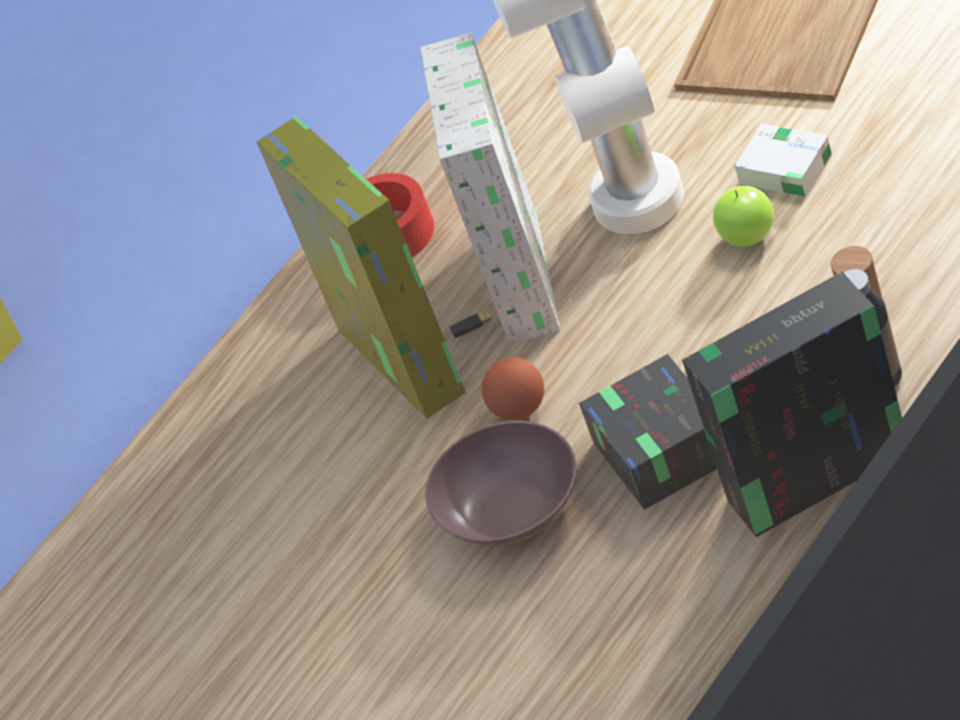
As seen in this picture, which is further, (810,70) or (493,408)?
(810,70)

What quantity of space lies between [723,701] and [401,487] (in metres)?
0.817

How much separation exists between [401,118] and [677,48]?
1224 mm

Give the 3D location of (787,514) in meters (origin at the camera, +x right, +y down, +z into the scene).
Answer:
(0.306, 0.154, 3.101)

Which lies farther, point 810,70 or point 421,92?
point 421,92

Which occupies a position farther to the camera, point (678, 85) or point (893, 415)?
point (678, 85)

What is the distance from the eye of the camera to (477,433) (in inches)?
127.49

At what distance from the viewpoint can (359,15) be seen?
501.0cm

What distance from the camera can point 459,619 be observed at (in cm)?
313.2

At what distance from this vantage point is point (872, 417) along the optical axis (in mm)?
3070

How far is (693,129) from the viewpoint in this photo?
3535mm

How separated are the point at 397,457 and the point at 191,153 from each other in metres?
1.675

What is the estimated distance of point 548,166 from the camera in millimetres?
3558

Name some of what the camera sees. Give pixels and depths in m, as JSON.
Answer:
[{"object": "ball", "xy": [512, 388], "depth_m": 3.251}]

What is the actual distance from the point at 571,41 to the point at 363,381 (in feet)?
1.424

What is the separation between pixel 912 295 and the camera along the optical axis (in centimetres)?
326.9

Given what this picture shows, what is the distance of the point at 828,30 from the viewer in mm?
3584

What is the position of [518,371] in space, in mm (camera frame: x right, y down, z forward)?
(40, 12, 3257)
